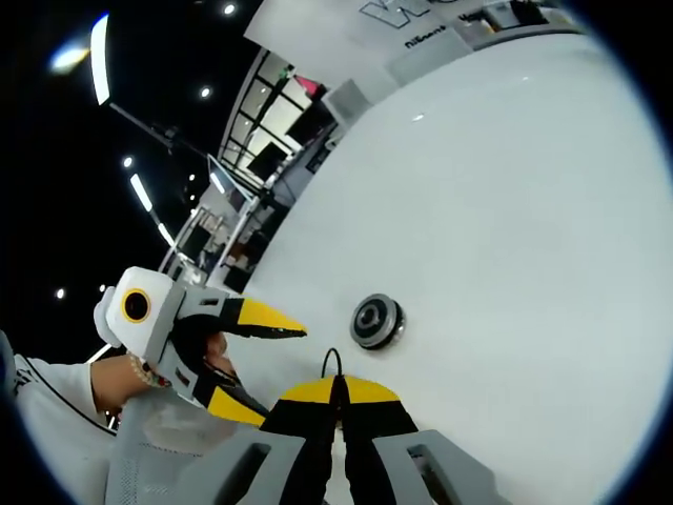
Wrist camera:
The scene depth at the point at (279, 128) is 342.7 cm.
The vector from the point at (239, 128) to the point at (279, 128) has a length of 102.9 cm.
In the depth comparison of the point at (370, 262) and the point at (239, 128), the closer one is the point at (370, 262).
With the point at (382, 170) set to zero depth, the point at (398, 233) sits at -11.8 cm.
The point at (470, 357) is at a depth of 10.7 cm.
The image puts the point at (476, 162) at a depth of 18.2 cm.
